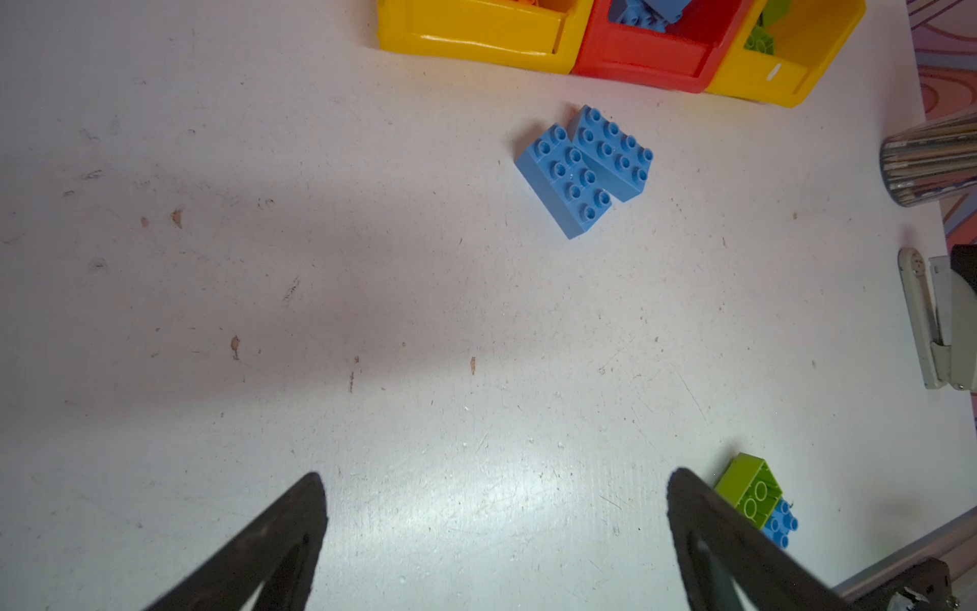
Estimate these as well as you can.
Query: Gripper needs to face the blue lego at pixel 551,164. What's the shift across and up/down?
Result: Right: 3.9 centimetres; up: 6.2 centimetres
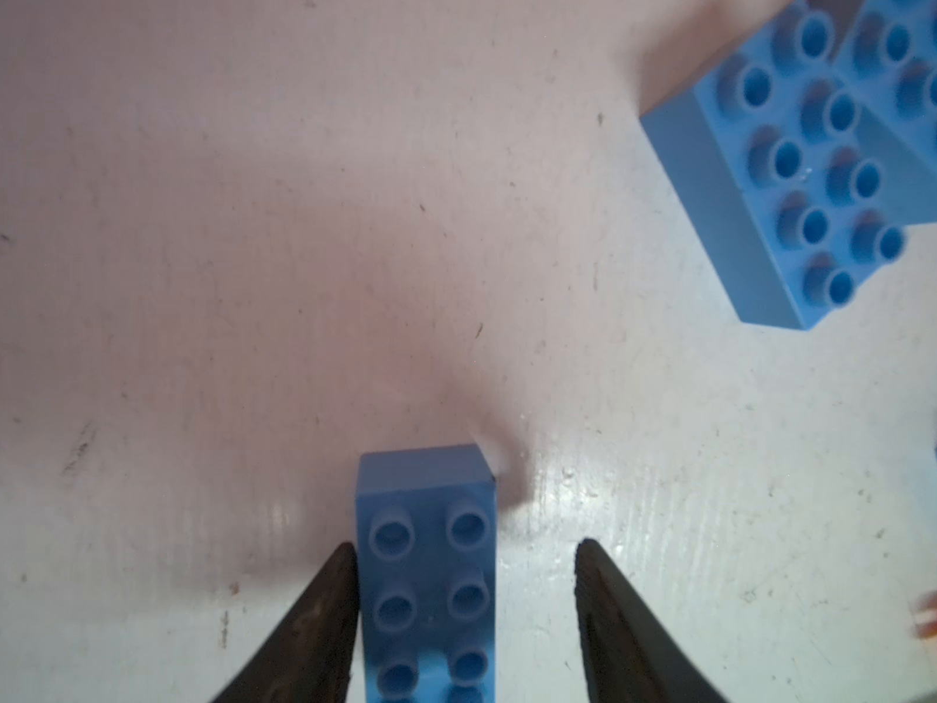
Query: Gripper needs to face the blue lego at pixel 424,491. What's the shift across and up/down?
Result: Left: 0.8 centimetres; up: 2.4 centimetres
